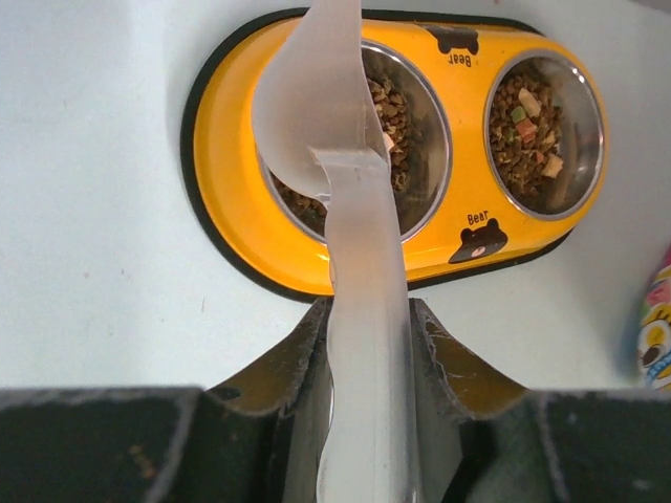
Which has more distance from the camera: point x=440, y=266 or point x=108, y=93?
point x=440, y=266
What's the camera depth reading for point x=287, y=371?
8.7 cm
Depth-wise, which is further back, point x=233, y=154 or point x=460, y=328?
point x=460, y=328
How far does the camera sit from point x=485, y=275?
39.1 cm
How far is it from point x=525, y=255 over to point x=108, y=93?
34.8 cm
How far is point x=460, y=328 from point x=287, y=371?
32.3 cm
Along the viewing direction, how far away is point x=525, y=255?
40.3 cm
